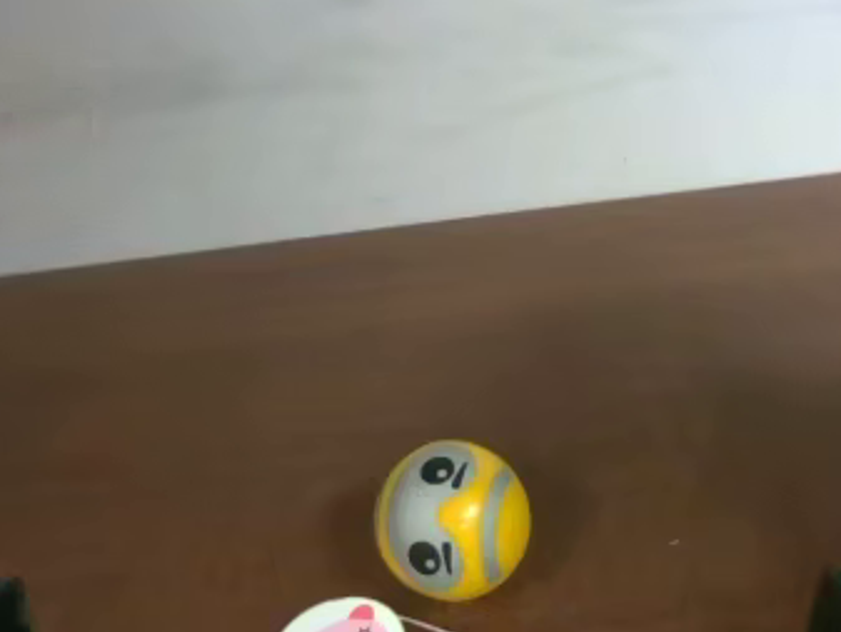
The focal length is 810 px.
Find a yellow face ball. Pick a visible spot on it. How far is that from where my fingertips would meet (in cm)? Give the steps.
Where the fingertips would meet: at (425, 617), depth ≈ 9.5 cm
Yellow face ball: at (455, 500), depth ≈ 28.2 cm
Ahead = object depth − fingertip depth = 28.2 − 9.5 = 18.7 cm
Right of the fingertips ≈ 0.9 cm
Down from the fingertips ≈ 2.5 cm
Straight-line distance = √(ahead² + right² + down²) = √(18.7² + 0.9² + 2.5²) = 18.9 cm
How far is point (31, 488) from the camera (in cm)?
40.7
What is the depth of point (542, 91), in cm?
59.2
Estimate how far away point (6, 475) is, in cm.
41.8
